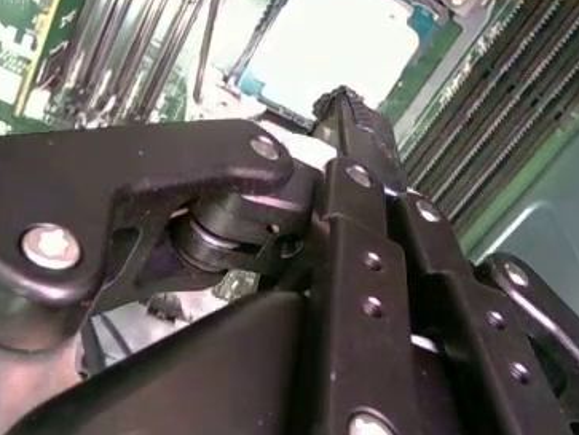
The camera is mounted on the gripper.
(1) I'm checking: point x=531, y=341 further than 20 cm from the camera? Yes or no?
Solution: no
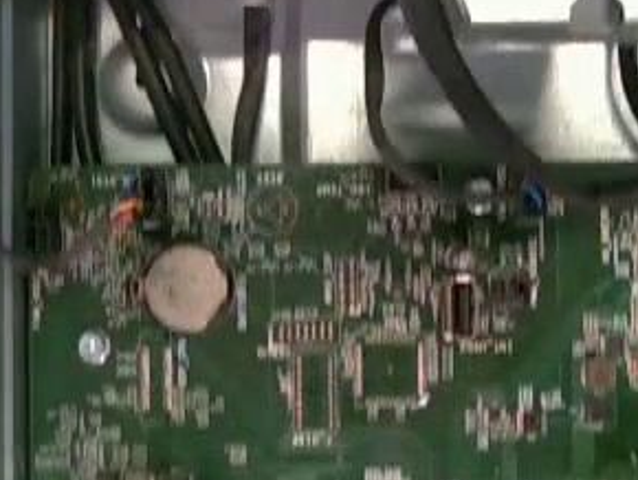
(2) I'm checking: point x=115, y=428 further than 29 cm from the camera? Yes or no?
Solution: no
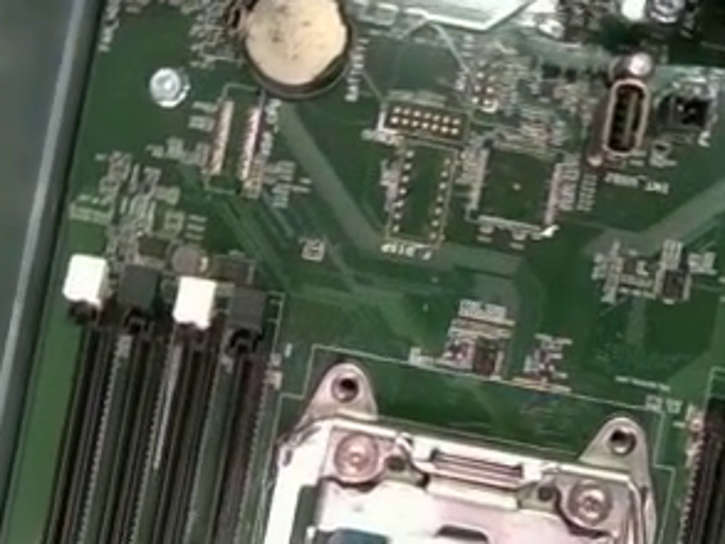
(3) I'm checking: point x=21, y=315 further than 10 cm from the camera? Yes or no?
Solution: yes
